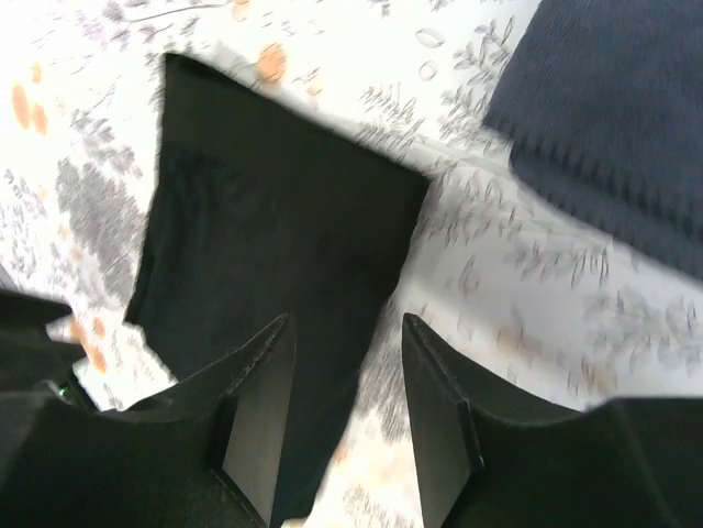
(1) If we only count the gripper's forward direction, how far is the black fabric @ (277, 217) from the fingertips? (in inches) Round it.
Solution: 3 inches in the pointing direction.
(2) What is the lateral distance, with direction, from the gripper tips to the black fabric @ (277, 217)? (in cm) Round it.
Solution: Best guess: 4 centimeters to the left.
